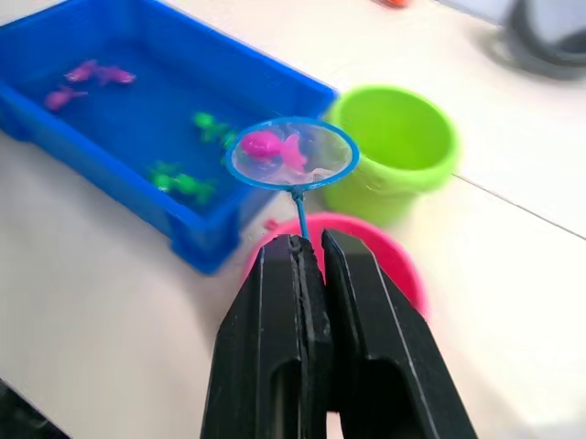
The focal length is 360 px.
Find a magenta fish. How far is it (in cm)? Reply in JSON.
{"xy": [114, 73], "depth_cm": 39.3}
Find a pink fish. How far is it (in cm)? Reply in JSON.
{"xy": [80, 73], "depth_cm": 38.1}
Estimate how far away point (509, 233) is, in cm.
36.3
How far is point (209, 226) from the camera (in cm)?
24.5
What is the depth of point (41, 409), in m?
0.24
